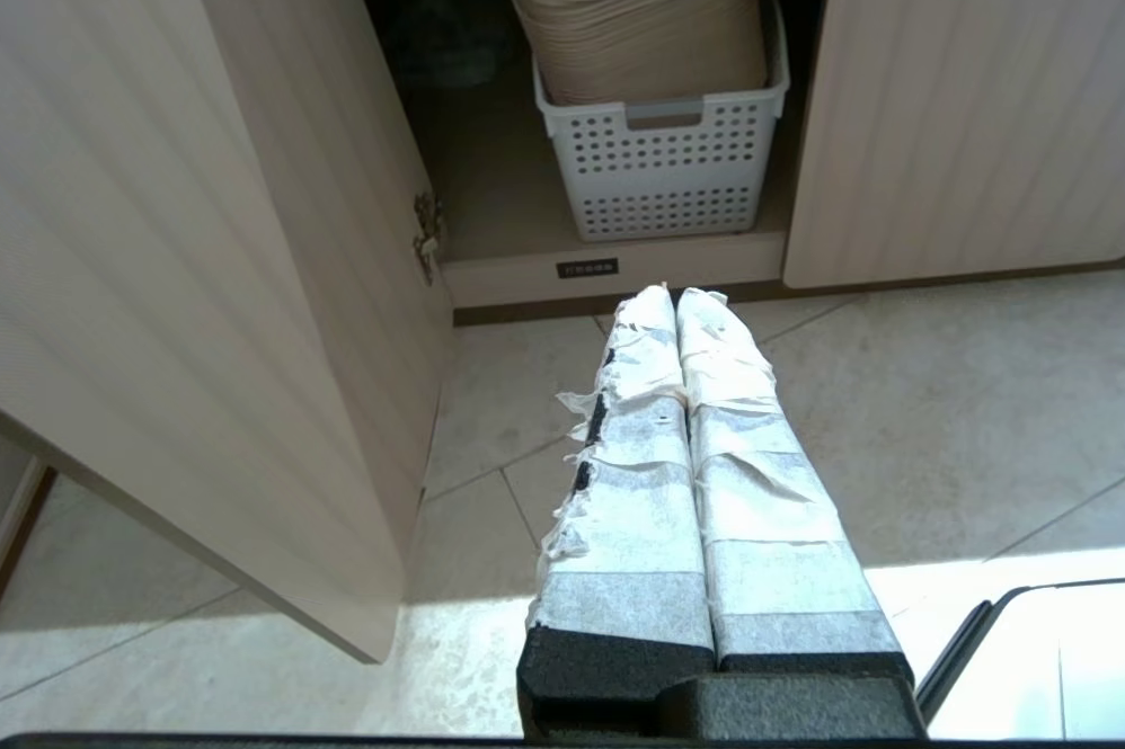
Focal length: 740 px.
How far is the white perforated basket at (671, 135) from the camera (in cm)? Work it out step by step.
True size ≈ 25.0 cm
Edges: (560, 171), (782, 100)
Size in pixels = √((782 − 560)² + (171 − 100)²) = 233 px
Distance from the camera = focal length × true size / size in pixels = 740 × 25.0 / 233 = 79.4 cm
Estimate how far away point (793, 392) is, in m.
0.87
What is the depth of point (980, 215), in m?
0.80
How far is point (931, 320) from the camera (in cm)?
90.2
